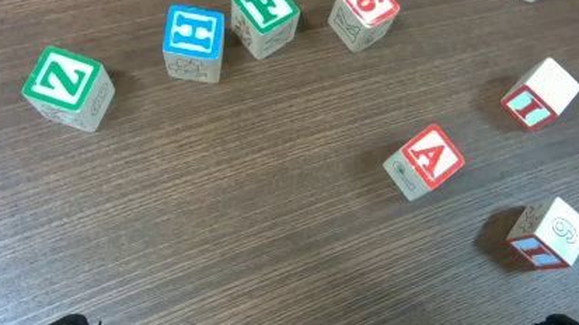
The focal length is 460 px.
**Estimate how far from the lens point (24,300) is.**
Seen from the camera, point (24,300) lies at a depth of 23.2 centimeters.

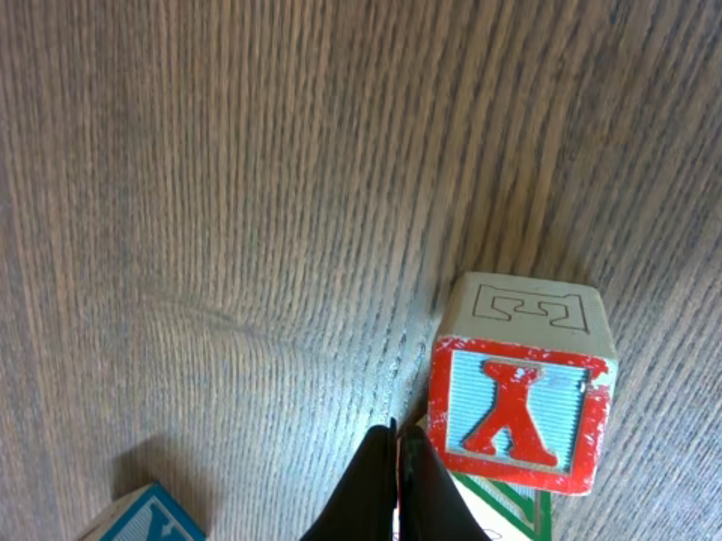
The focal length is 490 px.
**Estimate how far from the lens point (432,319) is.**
Seen from the camera, point (432,319) lies at a depth of 11.6 centimeters.

